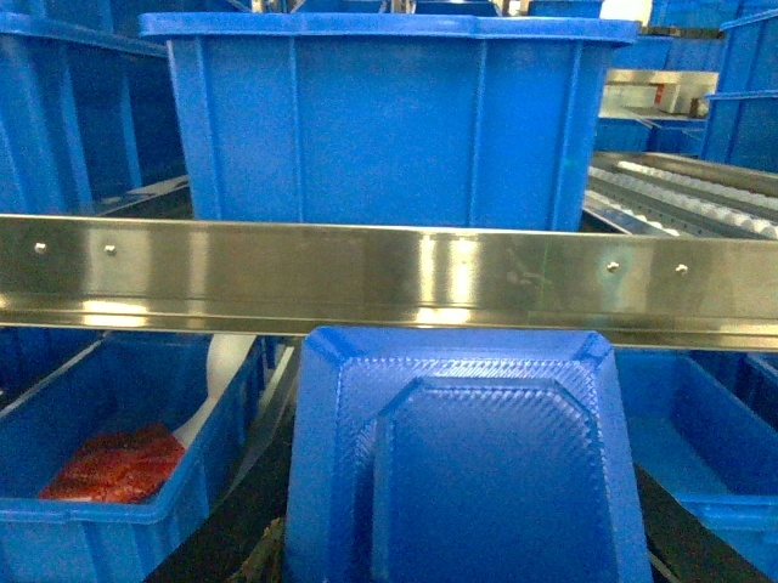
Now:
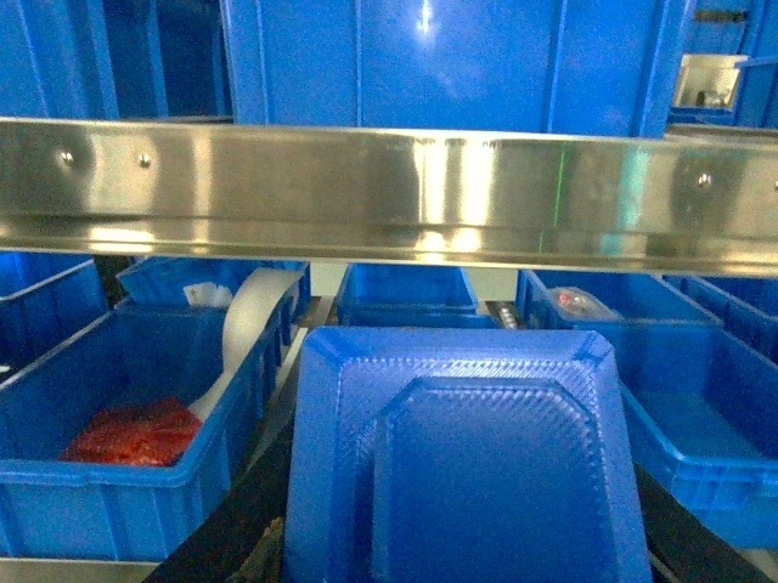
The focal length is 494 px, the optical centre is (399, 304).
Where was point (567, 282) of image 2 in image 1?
hidden
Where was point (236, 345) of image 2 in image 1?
[220, 372]
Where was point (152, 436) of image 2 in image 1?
[136, 465]
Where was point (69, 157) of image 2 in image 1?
[45, 247]
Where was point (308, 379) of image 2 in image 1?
on the gripper
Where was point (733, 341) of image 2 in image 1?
[698, 369]
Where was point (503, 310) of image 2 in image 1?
hidden
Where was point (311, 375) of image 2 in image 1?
on the gripper
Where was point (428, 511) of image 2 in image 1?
on the gripper
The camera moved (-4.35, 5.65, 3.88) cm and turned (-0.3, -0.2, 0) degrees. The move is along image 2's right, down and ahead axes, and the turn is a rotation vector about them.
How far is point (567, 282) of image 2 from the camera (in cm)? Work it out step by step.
In image 1: hidden, so can't triangulate
Estimated depth: about 145.3 cm
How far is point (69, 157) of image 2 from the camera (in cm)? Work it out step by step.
In image 1: (45, 247)
Lens distortion: small
Without the rotation = (45, 247) rotated by (0.3, 0.2, 0) degrees = (47, 245)
Disparity in y = 245 - 157 = 88 px
Pixels from centre = 245 - 304 = -59 px
Depth = (focal length * move down - pixels from centre * move ahead) / disparity = (494 * 5.65 - (-59) * 3.88) / 88 = (2791.1 - (-228.92)) / 88 = 3020.02 / 88 = 34.3 cm
